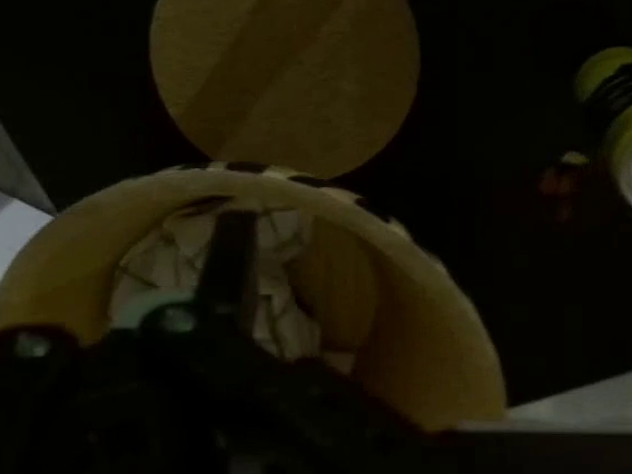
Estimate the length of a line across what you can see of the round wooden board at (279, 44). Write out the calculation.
True size ≈ 18.4 cm
Endpoints: (150, 21), (420, 69)
Size in the image = sqrt((420 - 150)^2 + (69 - 21)^2) = 274 px
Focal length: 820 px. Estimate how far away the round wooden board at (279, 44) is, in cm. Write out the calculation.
Depth = focal length * true size / size in the image = 820 * 18.4 / 274 = 55.1 cm
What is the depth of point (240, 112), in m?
0.566
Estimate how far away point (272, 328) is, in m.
0.515
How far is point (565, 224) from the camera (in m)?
0.571
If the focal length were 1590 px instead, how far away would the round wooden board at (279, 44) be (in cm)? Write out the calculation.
Depth = focal length * true size / size in the image = 1590 * 18.4 / 274 = 106.8 cm
